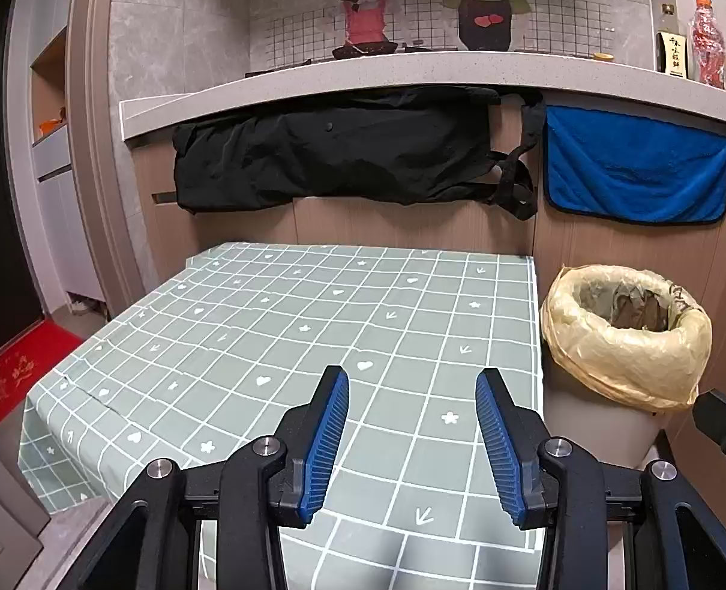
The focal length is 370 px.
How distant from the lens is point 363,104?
1.785 feet

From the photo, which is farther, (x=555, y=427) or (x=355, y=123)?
(x=355, y=123)

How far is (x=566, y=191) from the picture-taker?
19.33 inches

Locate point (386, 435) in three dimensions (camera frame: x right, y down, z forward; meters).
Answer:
(0.017, 0.117, 0.291)

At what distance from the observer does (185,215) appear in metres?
0.805

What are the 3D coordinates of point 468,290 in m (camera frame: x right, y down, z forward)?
(0.145, -0.005, 0.492)

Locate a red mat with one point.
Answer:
(12,371)

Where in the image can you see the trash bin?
(627,342)

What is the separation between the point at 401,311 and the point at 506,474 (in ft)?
1.271

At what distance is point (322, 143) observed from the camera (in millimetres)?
582

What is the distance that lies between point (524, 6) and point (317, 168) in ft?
2.767

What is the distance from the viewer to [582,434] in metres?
0.421

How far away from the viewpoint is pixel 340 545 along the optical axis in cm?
20.5

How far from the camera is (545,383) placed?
456 mm

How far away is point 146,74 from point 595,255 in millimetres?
1150

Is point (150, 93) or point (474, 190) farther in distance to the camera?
point (150, 93)

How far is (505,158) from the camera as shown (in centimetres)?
49.7

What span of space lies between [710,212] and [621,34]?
725mm

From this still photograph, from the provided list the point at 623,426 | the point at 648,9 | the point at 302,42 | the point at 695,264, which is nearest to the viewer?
the point at 623,426
